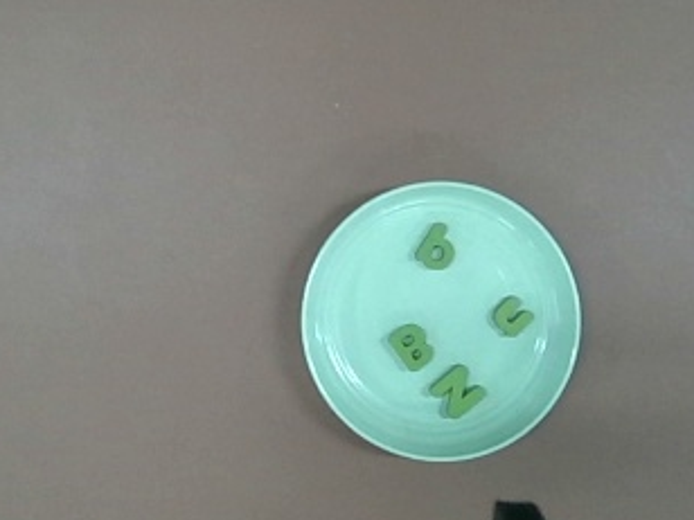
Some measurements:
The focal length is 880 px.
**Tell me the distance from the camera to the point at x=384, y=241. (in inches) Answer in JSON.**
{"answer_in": 25.6}

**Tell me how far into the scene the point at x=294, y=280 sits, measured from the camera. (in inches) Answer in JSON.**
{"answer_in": 25.6}

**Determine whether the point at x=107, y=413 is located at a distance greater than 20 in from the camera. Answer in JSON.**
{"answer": true}

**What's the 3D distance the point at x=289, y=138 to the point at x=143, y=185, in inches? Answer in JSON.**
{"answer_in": 4.5}

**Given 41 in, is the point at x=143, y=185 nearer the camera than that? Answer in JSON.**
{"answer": true}

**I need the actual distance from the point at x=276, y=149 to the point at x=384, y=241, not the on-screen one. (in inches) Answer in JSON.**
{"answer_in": 4.2}

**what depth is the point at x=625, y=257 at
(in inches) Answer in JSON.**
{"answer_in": 26.4}

